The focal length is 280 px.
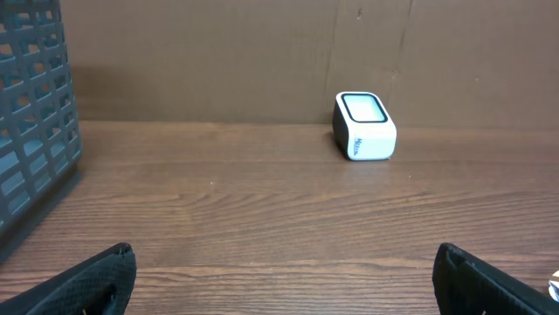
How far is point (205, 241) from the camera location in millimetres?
322

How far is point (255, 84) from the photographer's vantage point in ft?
1.945

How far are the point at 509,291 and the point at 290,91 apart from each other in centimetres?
56.8

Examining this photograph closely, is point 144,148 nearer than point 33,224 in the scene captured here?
No

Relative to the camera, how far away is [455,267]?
0.078 meters

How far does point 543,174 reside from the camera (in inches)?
19.73

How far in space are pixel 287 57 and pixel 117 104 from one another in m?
0.368

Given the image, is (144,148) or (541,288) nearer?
(541,288)

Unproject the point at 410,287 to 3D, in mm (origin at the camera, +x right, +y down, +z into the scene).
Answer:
(132, 130, 285)

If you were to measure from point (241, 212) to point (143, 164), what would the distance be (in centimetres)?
19.5

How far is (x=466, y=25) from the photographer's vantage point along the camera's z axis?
563 mm

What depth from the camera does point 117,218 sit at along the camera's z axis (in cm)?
34.4

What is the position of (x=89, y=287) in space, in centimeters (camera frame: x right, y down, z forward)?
(-5.0, 3.4, 7.4)

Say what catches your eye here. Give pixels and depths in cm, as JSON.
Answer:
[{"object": "scanner", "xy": [364, 125], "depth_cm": 48.5}, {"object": "brown cardboard wall", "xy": [261, 52], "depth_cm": 56.2}]

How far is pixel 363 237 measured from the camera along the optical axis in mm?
341

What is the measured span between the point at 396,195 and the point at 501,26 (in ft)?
1.476

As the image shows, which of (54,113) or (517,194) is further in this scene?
(517,194)

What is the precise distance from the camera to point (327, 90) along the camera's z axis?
1.998 feet
